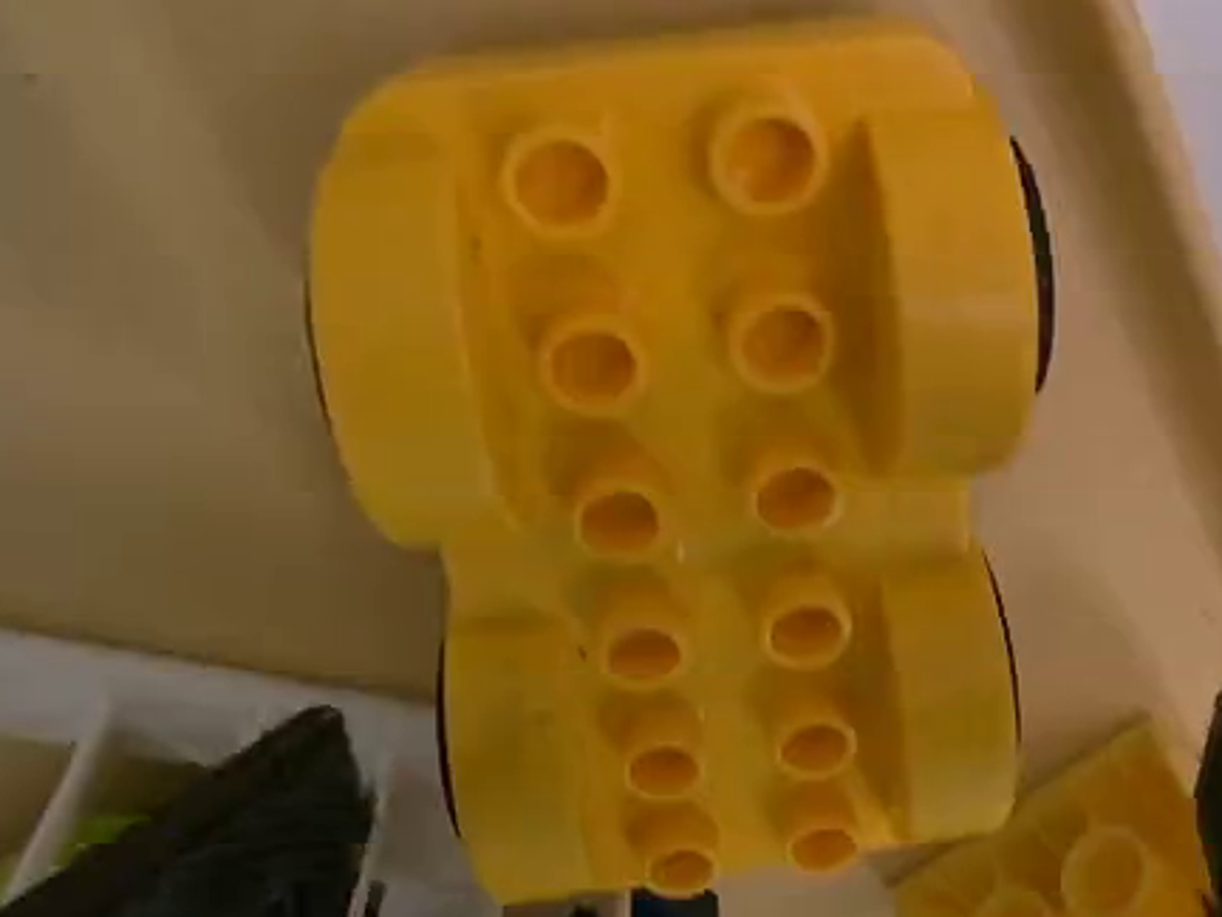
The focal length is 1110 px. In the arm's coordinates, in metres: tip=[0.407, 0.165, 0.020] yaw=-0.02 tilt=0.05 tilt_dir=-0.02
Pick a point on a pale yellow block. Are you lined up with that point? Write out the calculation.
Pale yellow block: at (1053, 875)
Where the gripper would land: (772, 649)
Offset right in the image ≈ 0.038 m
Offset up in the image ≈ -0.054 m
Image right, in the arm's axes = (cos(yaw), sin(yaw)) = (cos(-0.02), sin(-0.02)) = (1.000, -0.020)
Image up, in the arm's axes = (-sin(yaw), cos(yaw)) = (0.020, 1.000)
Move = offset right · image right + offset up · image up = 0.038 · (1.000, -0.020) + (-0.054) · (0.020, 1.000) = (0.037, -0.055) m
Goal = tip + move = (0.407, 0.165) + (0.037, -0.055) = (0.444, 0.110) m
Distance to move = √(0.037² + (-0.055)²) = 0.066 m
Lined up (within 0.02 m)? 0.066 ≥ 0.02, so no
